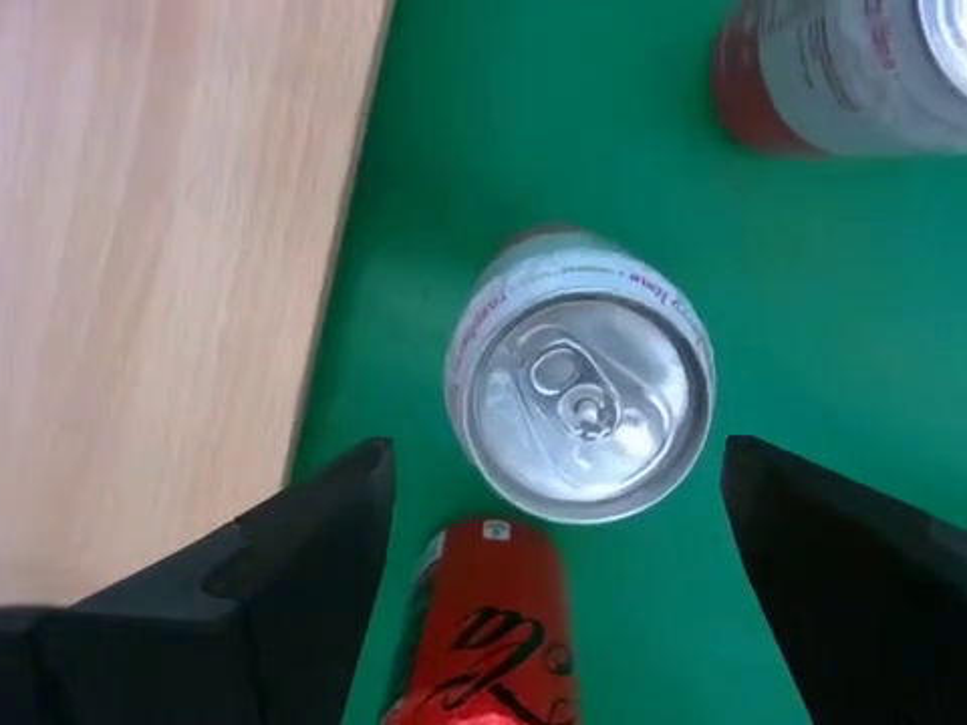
1. Should the hand be moved left or right to match up with the red can seen at (x=486, y=655)?
left
2. In the wrist camera image, does the gripper need to move up or down to point straight at the red can seen at (x=486, y=655)?
down
